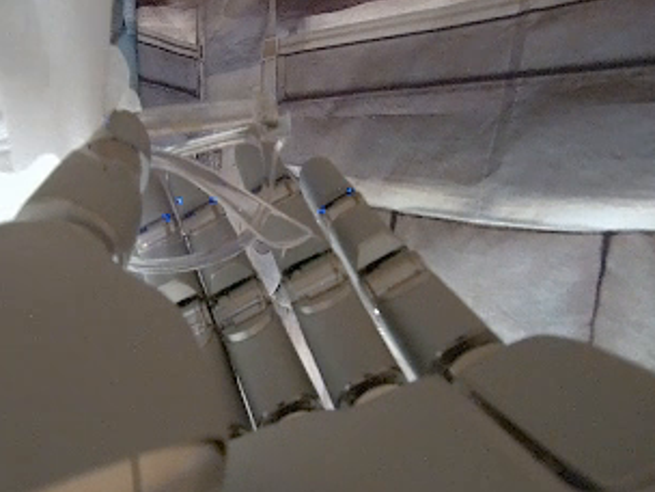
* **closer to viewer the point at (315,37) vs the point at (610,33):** the point at (610,33)
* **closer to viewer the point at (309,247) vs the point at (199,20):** the point at (309,247)
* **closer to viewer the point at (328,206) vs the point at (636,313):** the point at (328,206)
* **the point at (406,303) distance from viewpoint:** 11.3 cm
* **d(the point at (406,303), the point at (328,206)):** 3.4 cm
